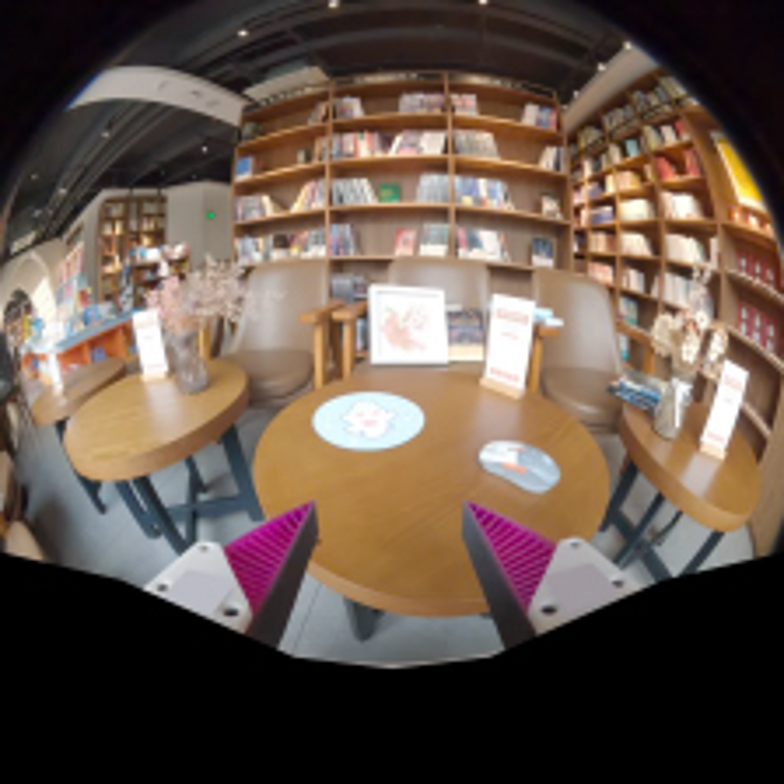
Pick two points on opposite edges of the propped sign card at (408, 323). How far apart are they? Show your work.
True span ≈ 29.0 cm
Edges: (369, 323), (446, 323)
Span in pixels = 446 − 369 = 77 px
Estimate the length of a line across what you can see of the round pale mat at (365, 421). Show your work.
True span ≈ 19.3 cm
Edges: (313, 421), (421, 421)
Span in pixels = 421 − 313 = 108 px
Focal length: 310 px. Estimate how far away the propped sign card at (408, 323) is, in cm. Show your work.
Depth = focal length × true span ÷ span in pixels = 310 × 29.0 ÷ 77 = 116.8 cm
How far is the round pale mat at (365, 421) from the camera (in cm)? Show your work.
Depth = focal length × true span ÷ span in pixels = 310 × 19.3 ÷ 108 = 55.4 cm
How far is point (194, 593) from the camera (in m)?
0.062
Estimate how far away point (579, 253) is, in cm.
324.8
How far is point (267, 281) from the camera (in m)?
1.309
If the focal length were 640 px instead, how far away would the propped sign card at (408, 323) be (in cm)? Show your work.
Depth = focal length × true span ÷ span in pixels = 640 × 29.0 ÷ 77 = 241.0 cm
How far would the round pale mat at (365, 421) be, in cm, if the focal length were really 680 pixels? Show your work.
Depth = focal length × true span ÷ span in pixels = 680 × 19.3 ÷ 108 = 121.5 cm
